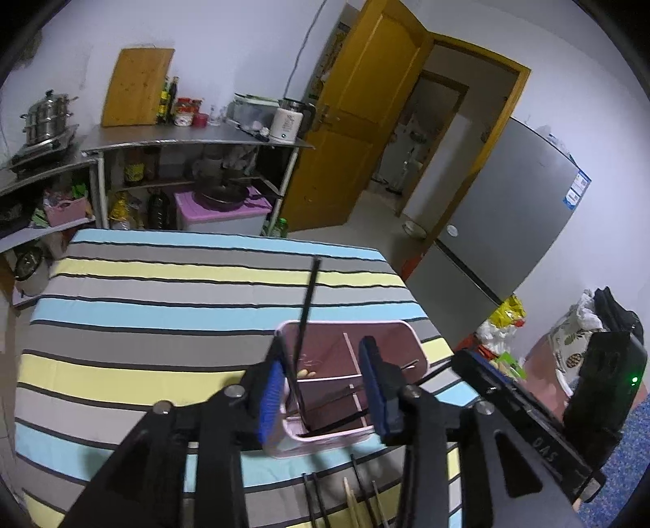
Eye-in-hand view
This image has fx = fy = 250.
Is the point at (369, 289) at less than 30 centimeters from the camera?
No
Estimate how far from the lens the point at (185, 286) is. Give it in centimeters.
The camera is 34.9 centimeters from the point at (185, 286).
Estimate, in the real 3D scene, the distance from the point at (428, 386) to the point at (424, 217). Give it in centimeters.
I'd say 286.6 centimeters.
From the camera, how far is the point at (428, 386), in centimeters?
36.5 centimeters.
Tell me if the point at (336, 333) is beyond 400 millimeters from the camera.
No
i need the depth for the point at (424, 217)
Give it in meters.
2.839 meters from the camera.
